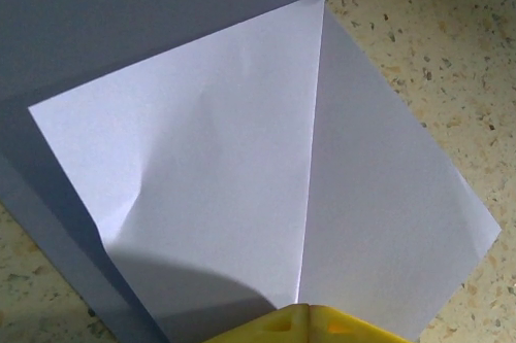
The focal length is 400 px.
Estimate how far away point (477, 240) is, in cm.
11.9
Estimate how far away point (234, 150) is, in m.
0.099
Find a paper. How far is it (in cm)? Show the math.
Location: (223, 168)
Opposite edges: (51, 258), (336, 24)
Span in the image = √((336 - 51)² + (258 - 24)²) = 369 px
True span ≈ 9.6 cm
Distance from the camera = focal length · true span / span in the image = 400 · 9.6 / 369 = 10.4 cm
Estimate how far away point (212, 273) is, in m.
0.091
